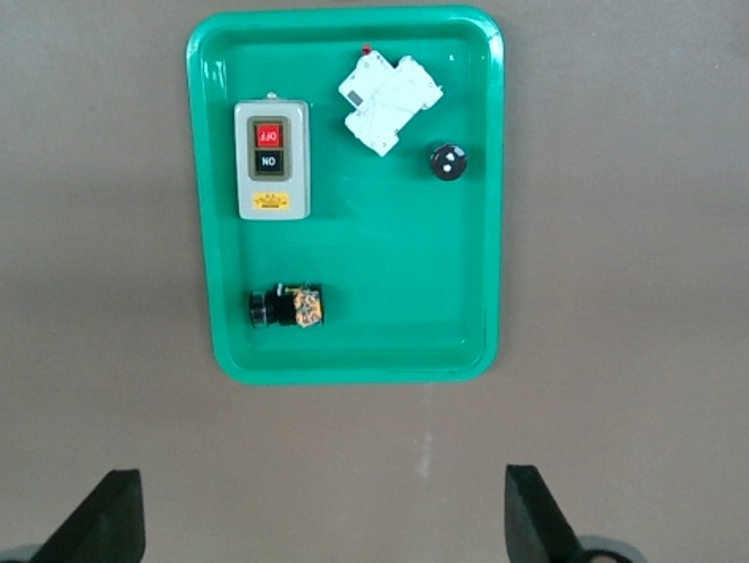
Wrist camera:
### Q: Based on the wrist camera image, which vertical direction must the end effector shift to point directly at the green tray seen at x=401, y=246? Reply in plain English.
In the camera picture, the jaws need to travel toward the green tray by going up.

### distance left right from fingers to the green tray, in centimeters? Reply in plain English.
The left-right offset of the green tray with respect to the end effector is 4.2 centimetres right.

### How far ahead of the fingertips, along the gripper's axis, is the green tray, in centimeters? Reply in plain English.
In the gripper's forward direction, the gap from the tips to the green tray measures 41.1 centimetres.

